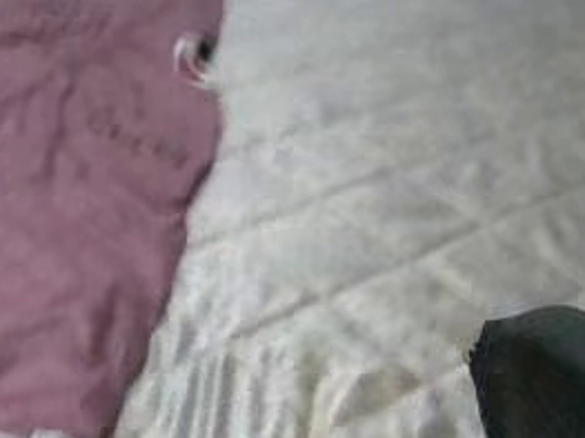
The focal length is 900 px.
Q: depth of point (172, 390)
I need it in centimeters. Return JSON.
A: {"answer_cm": 55.6}
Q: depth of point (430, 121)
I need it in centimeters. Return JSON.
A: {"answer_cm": 91.2}
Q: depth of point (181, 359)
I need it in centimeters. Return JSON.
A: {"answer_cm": 58.1}
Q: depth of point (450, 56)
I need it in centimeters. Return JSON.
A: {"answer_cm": 104.1}
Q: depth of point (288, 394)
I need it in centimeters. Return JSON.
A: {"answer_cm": 57.2}
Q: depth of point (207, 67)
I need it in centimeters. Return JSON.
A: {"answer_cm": 92.3}
